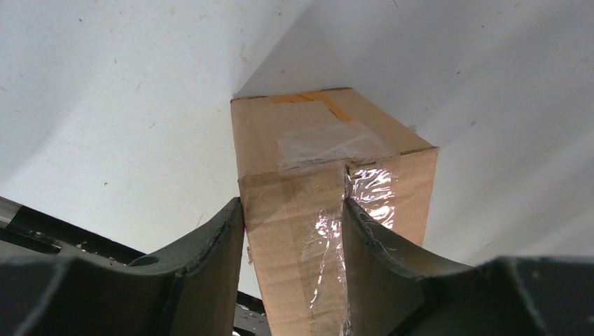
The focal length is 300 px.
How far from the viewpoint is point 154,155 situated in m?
0.238

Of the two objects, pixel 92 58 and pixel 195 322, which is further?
pixel 92 58

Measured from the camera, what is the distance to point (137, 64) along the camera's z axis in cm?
19.8

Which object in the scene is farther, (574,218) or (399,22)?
(574,218)

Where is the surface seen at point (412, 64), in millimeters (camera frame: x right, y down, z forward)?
(94, -87, 248)

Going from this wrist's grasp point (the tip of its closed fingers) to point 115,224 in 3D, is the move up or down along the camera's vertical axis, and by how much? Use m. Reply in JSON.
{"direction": "down", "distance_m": 0.032}

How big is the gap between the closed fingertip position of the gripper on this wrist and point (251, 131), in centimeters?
5.2

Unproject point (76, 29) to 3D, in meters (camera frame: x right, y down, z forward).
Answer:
(-0.134, -0.084, 0.179)

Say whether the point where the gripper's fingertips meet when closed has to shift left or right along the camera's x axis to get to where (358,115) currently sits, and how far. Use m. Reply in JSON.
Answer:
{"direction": "right", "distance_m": 0.040}

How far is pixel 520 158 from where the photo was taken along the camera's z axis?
1.154ft

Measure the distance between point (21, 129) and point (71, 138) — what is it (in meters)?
0.028

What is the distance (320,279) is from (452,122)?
21.5 centimetres

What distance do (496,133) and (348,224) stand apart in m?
0.281

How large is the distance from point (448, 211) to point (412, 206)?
25.1cm

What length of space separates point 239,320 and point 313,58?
1.128ft

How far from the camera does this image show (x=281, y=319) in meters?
0.179

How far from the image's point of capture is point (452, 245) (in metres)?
0.423

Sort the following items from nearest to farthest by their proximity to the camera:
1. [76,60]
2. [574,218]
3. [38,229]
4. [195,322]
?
[195,322], [76,60], [38,229], [574,218]

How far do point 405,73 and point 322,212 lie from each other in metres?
0.164

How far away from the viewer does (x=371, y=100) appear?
25.8 centimetres

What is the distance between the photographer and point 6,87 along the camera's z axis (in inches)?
7.39

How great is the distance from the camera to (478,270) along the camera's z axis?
0.041m

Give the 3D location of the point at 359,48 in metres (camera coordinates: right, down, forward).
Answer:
(0.046, -0.092, 0.229)

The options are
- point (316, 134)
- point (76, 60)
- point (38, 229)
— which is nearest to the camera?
point (316, 134)

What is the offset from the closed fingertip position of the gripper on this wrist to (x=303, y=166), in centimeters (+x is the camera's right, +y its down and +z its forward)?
(0.4, -1.9, -1.3)

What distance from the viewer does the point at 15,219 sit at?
0.241 metres
